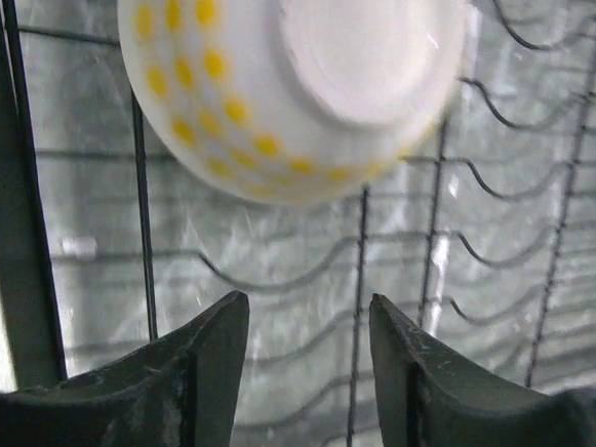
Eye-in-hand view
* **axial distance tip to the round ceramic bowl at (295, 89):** 20 millimetres
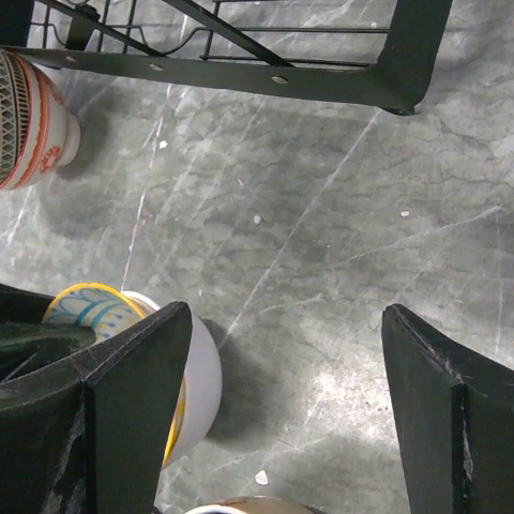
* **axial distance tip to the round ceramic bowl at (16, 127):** 210 millimetres
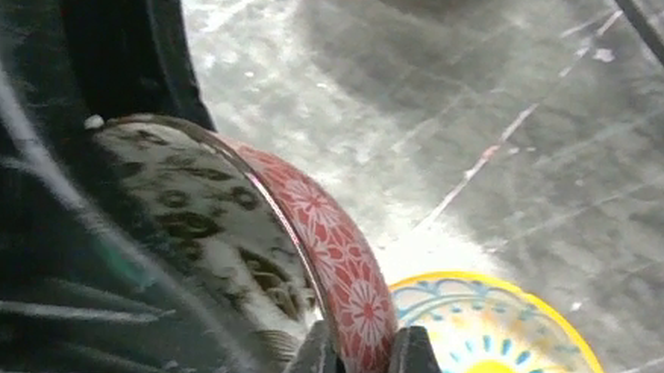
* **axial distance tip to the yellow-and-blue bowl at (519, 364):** 71 millimetres
